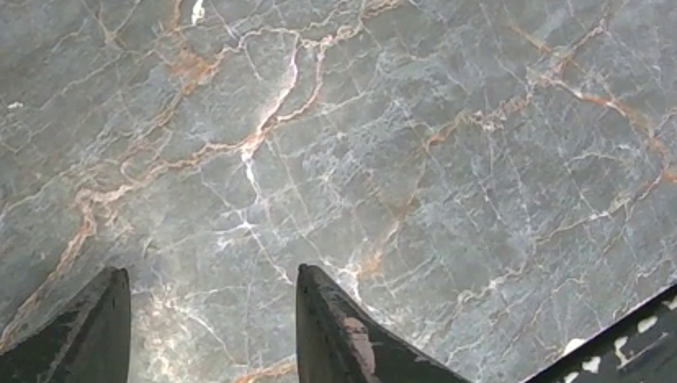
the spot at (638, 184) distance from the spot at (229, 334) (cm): 18.0
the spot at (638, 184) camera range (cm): 29.3
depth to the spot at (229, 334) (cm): 19.3
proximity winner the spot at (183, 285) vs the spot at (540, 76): spot at (183, 285)
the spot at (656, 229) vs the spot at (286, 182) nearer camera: spot at (286, 182)
